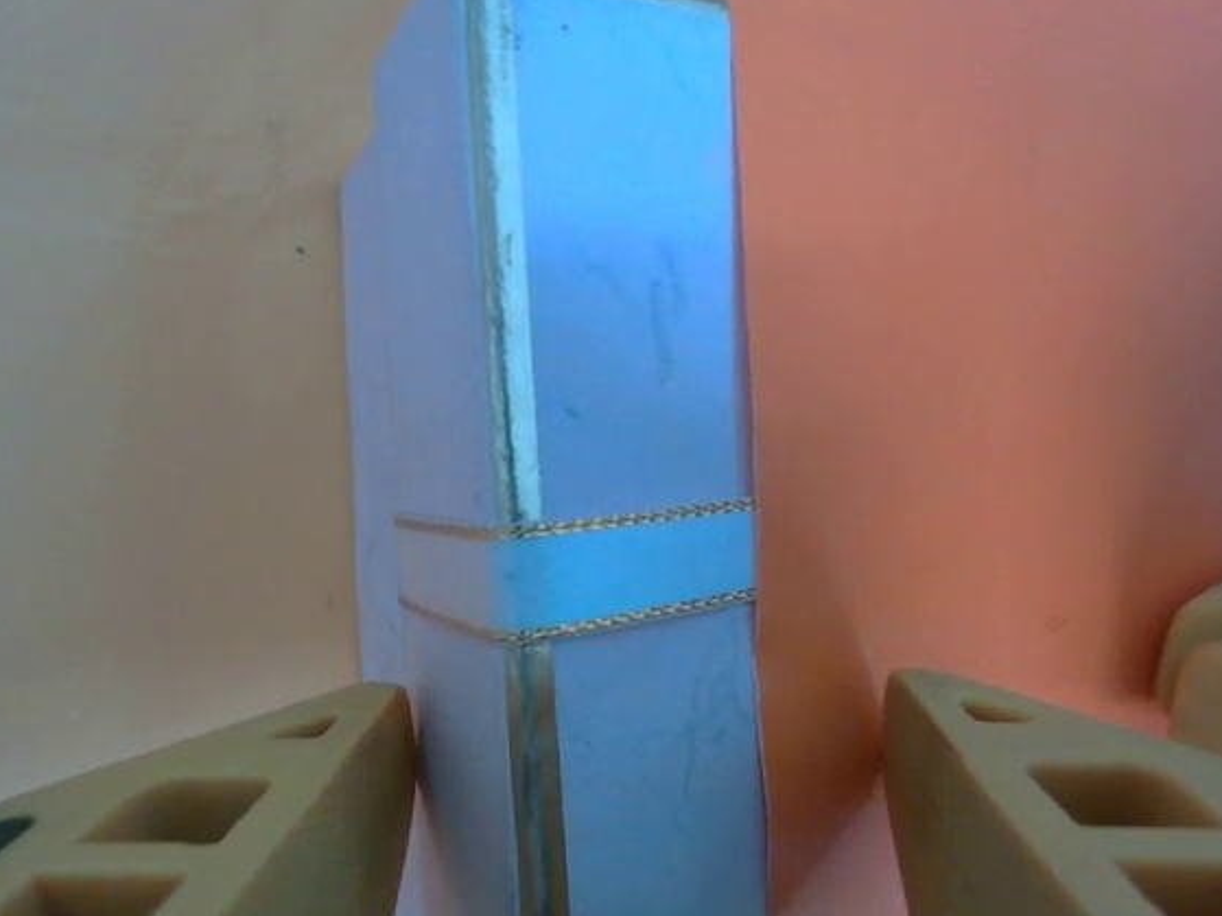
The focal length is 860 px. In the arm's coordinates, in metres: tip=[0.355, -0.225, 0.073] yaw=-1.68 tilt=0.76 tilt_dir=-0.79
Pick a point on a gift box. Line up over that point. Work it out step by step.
Gift box: pixel (547, 331)
Going straight down, the gripper lands at: (641, 714)
Gap right in the picture ≈ -0.018 m
Gap up in the picture ≈ 0.038 m
Picture right, in the arm's axes = (cos(yaw), sin(yaw)) = (cos(-1.68), sin(-1.68)) = (-0.109, -0.994)
Picture up, in the arm's axes = (-sin(yaw), cos(yaw)) = (0.994, -0.109)
Move = gap right × picture right + gap up × picture up = -0.018 × (-0.109, -0.994) + 0.038 × (0.994, -0.109) = (0.040, 0.014) m
Target = tip + move = (0.355, -0.225) + (0.040, 0.014) = (0.395, -0.211) m
Distance to move = √(0.040² + 0.014²) = 0.042 m
Lined up to begin with (within 0.02 m)? 0.042 ≥ 0.02, so no
